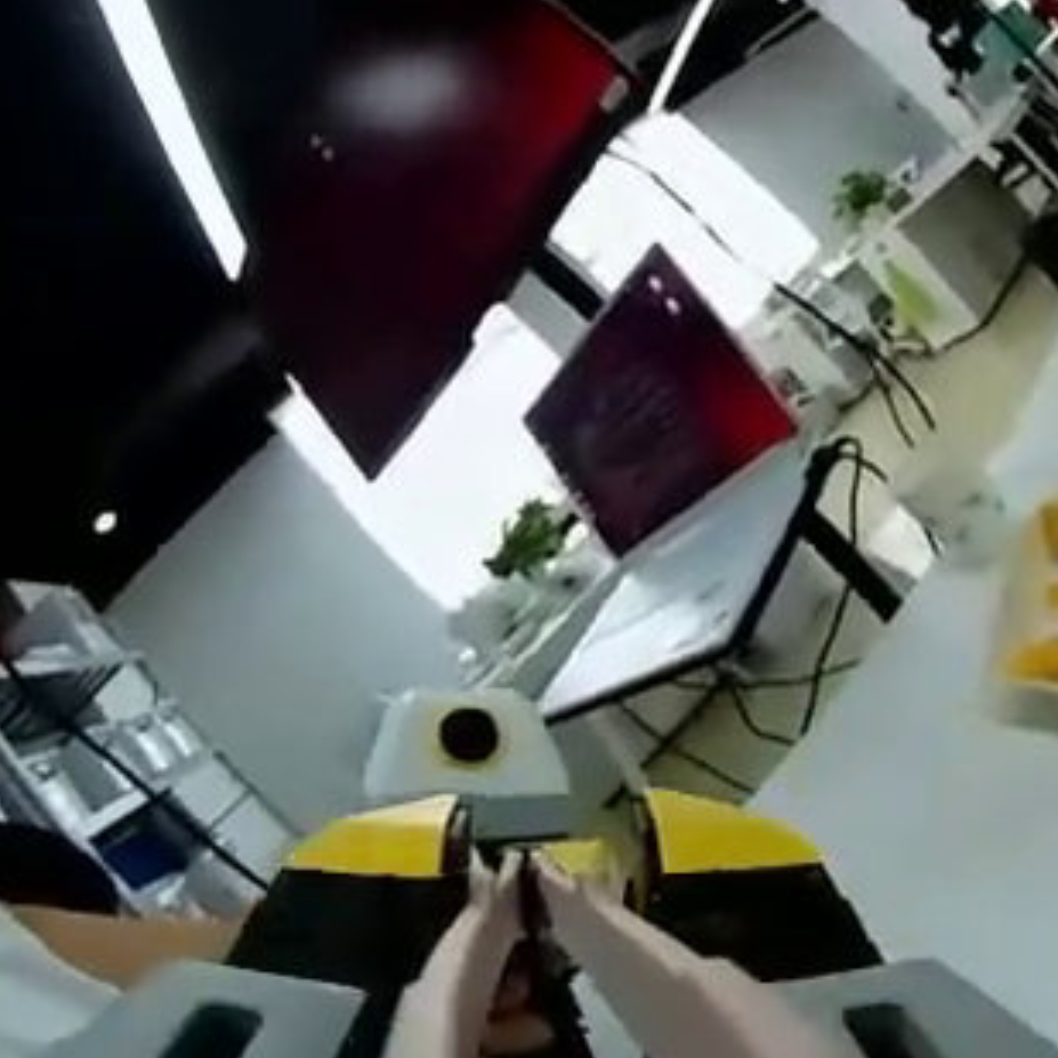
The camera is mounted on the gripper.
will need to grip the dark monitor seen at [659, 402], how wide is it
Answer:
21.8 centimeters
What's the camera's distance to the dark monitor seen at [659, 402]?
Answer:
75.2 centimeters
